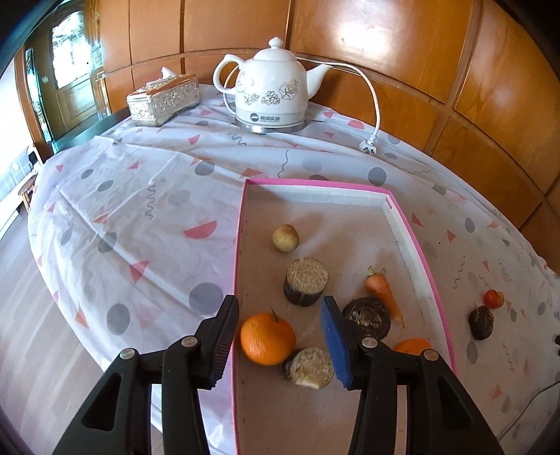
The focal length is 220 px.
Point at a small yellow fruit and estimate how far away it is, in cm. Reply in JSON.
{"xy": [284, 237], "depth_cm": 19.7}
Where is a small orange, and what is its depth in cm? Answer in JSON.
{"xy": [267, 338], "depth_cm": 12.4}
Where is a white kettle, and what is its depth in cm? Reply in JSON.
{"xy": [273, 89], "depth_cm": 30.7}
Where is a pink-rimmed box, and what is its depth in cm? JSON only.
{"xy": [350, 226], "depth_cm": 24.2}
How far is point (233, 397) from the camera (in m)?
0.11
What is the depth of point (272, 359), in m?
0.12
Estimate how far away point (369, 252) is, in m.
0.22
